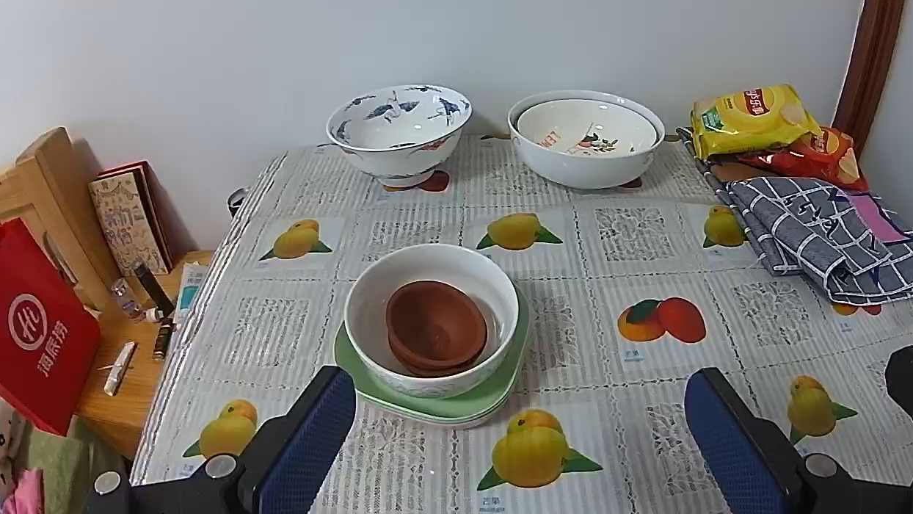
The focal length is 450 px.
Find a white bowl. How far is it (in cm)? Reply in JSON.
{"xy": [468, 270], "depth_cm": 34.6}
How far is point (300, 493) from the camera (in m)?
0.079
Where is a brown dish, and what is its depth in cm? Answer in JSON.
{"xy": [436, 327], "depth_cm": 32.0}
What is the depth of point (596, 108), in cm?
60.5
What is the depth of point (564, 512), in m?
0.266
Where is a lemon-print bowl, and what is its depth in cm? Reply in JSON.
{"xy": [619, 124], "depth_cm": 59.3}
